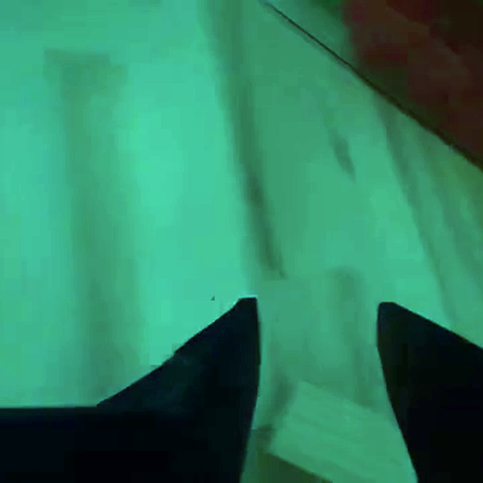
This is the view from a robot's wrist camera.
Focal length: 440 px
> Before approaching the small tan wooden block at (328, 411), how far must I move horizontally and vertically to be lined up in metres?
0.006 right, 0.059 down
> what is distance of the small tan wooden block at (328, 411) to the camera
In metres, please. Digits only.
0.161
